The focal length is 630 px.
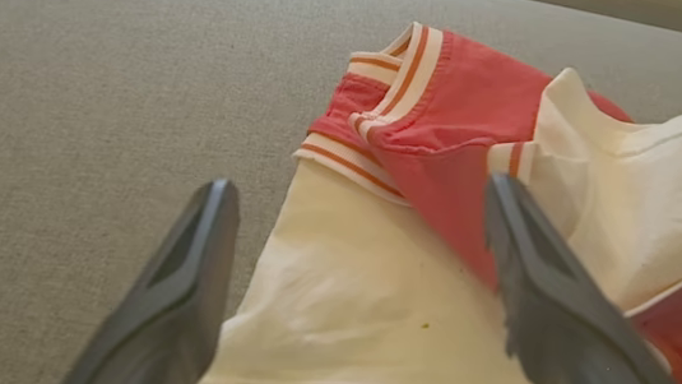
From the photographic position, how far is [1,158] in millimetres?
248

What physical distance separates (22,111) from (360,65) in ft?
0.516

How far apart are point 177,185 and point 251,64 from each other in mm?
97

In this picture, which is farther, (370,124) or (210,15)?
(210,15)

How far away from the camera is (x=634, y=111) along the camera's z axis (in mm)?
344

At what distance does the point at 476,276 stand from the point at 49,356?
0.146 meters

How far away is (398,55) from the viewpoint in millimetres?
323

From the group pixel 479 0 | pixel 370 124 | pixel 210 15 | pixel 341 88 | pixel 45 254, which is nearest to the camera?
pixel 45 254

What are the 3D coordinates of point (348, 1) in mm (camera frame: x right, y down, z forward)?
(5, -125, 402)

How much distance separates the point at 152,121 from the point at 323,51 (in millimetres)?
108

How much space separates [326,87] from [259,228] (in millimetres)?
103

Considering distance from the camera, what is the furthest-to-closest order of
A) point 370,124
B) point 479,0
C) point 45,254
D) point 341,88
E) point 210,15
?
point 479,0, point 210,15, point 341,88, point 370,124, point 45,254

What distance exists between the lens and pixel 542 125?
0.256m

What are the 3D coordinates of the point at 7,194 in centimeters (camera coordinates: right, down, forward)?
(-12.4, 0.1, 23.4)

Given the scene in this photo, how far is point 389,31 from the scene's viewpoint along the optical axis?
374mm

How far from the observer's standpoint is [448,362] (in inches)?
8.41

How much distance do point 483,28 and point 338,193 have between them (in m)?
0.205

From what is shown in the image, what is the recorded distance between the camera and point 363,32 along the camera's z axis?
1.211 feet

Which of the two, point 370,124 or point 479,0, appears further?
point 479,0

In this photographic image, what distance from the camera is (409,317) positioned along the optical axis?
223mm

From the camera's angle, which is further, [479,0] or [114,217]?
[479,0]

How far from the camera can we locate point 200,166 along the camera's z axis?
0.258 meters

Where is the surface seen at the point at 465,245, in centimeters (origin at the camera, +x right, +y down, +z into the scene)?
(4.6, 1.9, 23.1)
